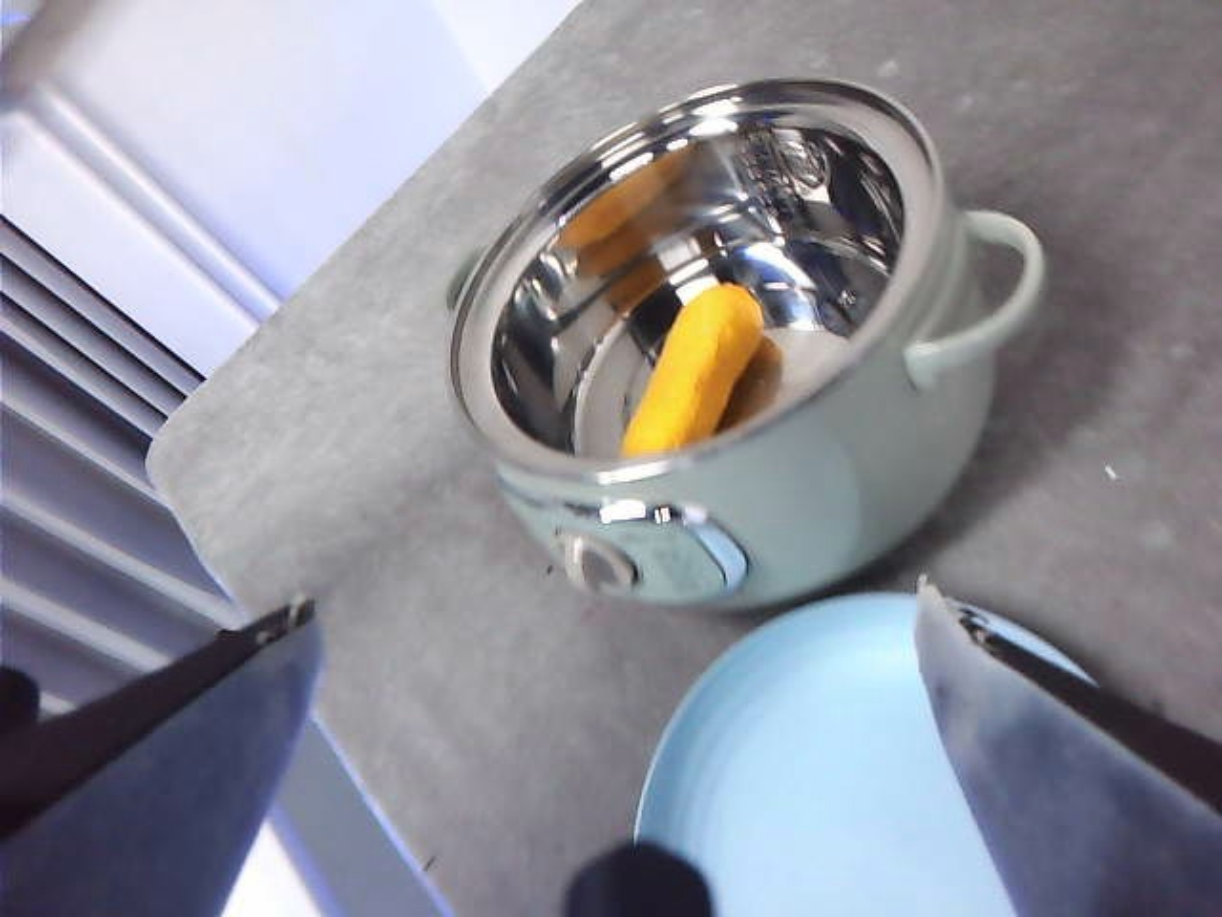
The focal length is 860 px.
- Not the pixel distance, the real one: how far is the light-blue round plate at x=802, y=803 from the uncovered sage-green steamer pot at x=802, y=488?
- 13.4 cm
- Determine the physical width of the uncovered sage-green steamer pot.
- 23.0 cm
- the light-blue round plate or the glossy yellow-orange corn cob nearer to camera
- The light-blue round plate
